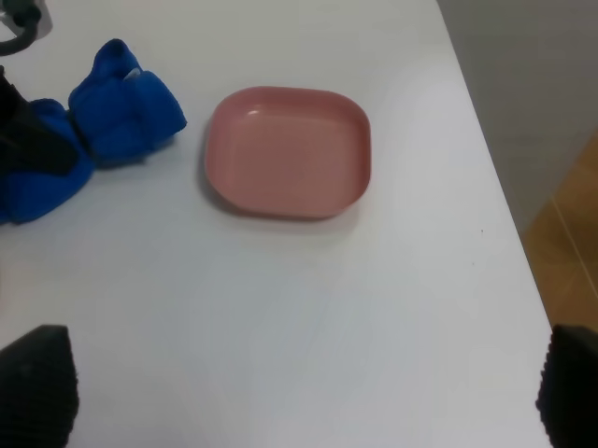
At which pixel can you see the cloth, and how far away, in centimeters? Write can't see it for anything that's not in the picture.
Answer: column 116, row 118, 45.0 centimetres
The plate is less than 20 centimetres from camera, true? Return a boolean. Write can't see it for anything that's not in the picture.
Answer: False
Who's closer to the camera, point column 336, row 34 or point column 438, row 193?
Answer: Point column 438, row 193
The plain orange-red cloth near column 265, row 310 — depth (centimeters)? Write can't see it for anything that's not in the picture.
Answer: can't see it
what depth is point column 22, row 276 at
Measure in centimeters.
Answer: About 41.7 centimetres
